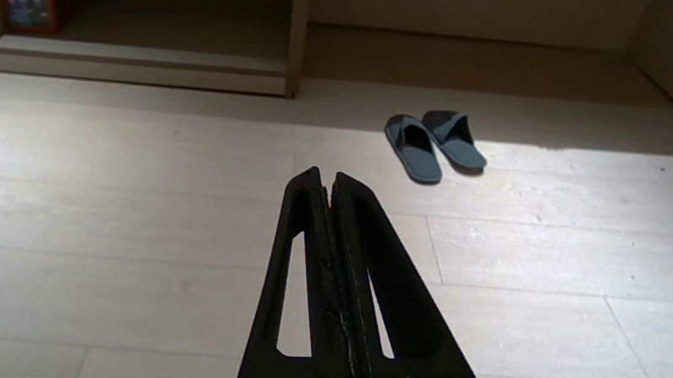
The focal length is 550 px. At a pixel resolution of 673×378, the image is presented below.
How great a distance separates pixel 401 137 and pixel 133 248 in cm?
70.1

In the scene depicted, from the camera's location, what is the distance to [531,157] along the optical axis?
144.4cm

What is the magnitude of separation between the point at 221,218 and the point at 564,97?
1169 mm

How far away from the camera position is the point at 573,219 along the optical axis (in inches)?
49.63

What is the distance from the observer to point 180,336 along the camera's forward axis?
0.857 meters

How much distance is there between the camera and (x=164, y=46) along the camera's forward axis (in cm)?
149.4

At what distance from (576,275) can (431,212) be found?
30.9cm

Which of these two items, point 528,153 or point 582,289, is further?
point 528,153

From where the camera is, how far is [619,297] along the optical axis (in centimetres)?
109.0

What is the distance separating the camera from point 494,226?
1.204 m

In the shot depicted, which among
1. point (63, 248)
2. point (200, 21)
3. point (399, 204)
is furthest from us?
point (200, 21)

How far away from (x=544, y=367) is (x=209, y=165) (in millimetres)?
777

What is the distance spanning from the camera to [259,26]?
1.669m

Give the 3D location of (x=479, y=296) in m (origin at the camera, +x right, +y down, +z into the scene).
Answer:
(0.261, 0.199, 1.034)

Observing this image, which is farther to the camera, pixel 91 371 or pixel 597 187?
pixel 597 187

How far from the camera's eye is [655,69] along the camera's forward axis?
6.244 feet

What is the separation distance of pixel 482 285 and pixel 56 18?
4.233 feet

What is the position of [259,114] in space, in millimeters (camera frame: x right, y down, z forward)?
(-202, -193, 1422)

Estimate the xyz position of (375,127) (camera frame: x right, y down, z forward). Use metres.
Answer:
(0.099, -0.160, 1.455)

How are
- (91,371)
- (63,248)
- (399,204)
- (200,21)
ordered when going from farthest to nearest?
(200,21), (399,204), (63,248), (91,371)

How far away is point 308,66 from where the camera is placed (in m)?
1.679

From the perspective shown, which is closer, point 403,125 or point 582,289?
point 582,289

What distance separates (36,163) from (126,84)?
395 mm
